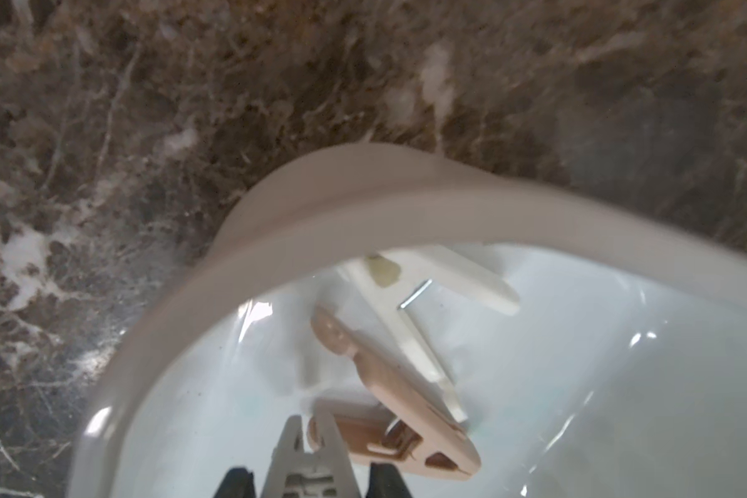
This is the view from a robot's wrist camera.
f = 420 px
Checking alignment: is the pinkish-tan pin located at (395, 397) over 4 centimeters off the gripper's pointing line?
No.
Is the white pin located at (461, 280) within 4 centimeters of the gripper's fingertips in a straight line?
No.
